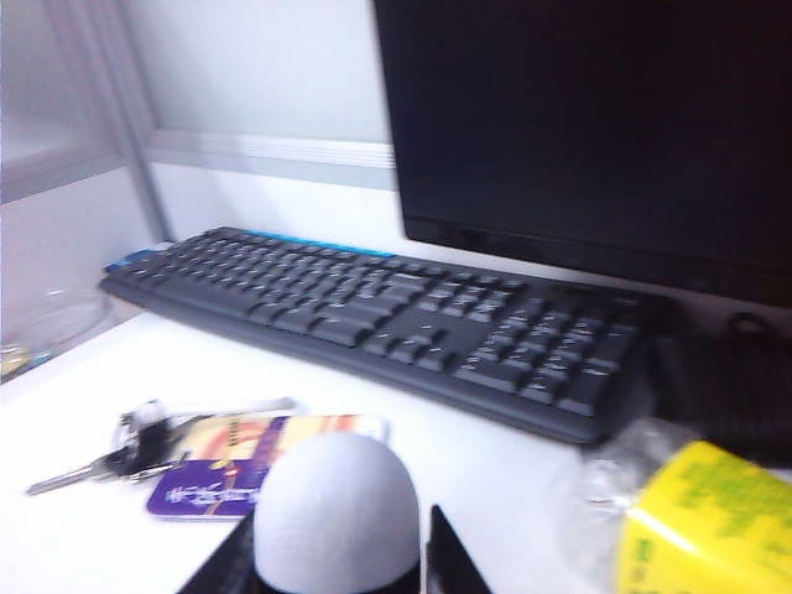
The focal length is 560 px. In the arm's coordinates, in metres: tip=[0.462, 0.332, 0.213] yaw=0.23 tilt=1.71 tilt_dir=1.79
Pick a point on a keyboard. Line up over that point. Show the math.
Keyboard: at (537, 355)
Where the gripper would land: (350, 514)
Offset right in the picture ≈ 0.071 m
Offset up in the picture ≈ 0.205 m
Picture right, in the arm's axes = (cos(yaw), sin(yaw)) = (cos(0.23), sin(0.23)) = (0.974, 0.228)
Picture up, in the arm's axes = (-sin(yaw), cos(yaw)) = (-0.228, 0.974)
Move = offset right × picture right + offset up × picture up = 0.071 × (0.974, 0.228) + 0.205 × (-0.228, 0.974) = (0.022, 0.216) m
Goal = tip + move = (0.462, 0.332) + (0.022, 0.216) = (0.484, 0.548) m
Distance to move = √(0.022² + 0.216²) = 0.217 m
Already lined up (within 0.02 m)? 0.217 ≥ 0.02, so no
